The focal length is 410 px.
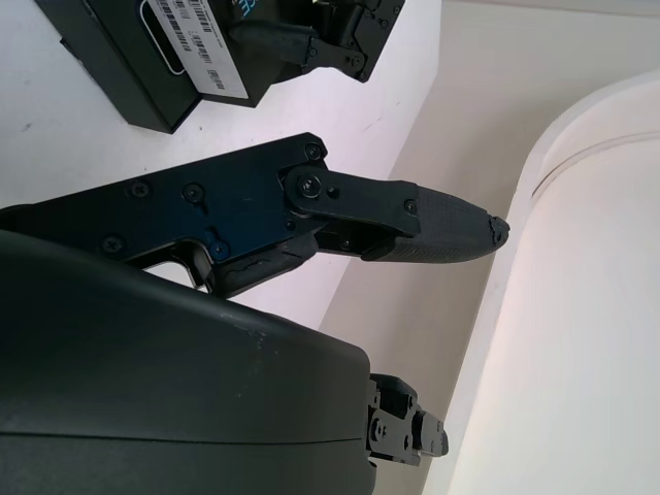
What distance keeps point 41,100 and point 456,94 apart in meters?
0.778

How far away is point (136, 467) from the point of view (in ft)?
0.176

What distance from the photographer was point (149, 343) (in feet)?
0.187

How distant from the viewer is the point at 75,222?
0.069m

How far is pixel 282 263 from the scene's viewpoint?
0.288ft

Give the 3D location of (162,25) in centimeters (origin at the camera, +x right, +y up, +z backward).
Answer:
(-9.1, 11.6, -20.7)

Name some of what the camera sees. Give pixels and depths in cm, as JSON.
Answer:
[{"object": "box", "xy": [156, 62], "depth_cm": 21.4}]

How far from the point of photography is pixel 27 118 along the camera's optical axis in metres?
0.205

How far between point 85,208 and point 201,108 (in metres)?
0.264

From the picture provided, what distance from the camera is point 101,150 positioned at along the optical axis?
24.6cm

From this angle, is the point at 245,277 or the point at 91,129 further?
the point at 91,129

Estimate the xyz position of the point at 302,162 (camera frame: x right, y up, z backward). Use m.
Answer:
(-0.008, 0.019, -0.091)

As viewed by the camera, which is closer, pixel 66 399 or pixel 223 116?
pixel 66 399

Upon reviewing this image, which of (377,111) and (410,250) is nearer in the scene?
(410,250)

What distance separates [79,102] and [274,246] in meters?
0.209

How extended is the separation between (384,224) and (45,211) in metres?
0.065

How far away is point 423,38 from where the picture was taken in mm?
707

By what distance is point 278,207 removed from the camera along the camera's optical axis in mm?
86
